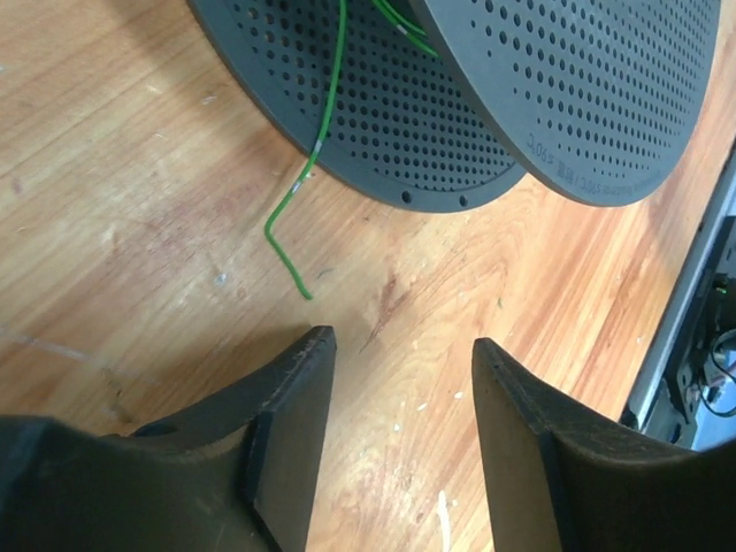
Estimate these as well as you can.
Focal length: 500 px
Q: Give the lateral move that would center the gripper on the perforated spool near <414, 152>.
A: 0.3 cm to the right.
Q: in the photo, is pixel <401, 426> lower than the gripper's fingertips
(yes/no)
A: Yes.
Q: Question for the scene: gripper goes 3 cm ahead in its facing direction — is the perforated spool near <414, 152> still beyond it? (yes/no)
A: Yes.
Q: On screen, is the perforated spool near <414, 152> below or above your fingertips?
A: Above.
